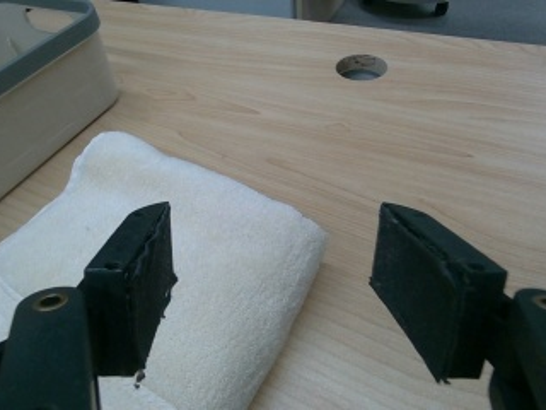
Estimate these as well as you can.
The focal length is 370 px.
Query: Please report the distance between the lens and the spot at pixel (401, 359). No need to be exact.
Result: 19 cm
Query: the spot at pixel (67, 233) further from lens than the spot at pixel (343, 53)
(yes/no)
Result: no
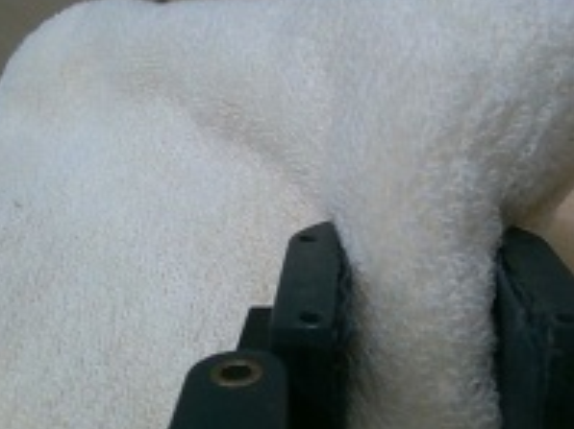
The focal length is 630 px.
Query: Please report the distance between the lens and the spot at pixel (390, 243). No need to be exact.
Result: 9 cm
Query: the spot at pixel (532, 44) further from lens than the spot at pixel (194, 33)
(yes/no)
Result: no
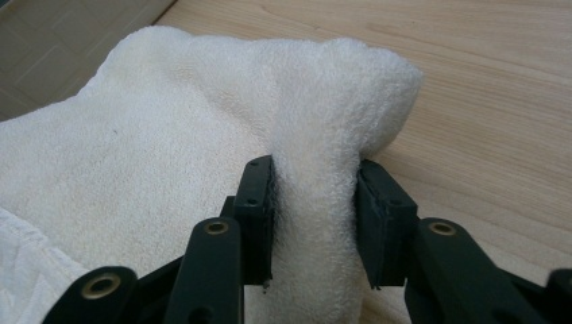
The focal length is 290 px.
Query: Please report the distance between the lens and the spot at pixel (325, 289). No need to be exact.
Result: 8 cm
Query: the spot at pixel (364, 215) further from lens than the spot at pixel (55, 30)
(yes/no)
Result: no
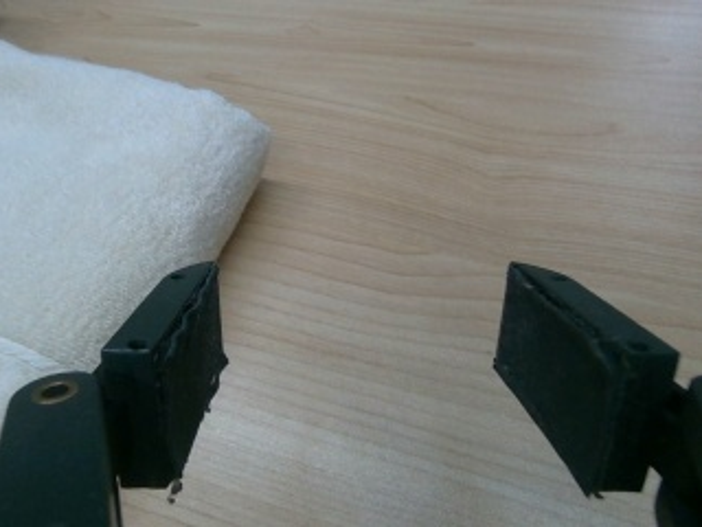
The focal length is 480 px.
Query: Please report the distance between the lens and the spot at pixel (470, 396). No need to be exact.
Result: 15 cm
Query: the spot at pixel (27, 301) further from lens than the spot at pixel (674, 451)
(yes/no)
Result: yes
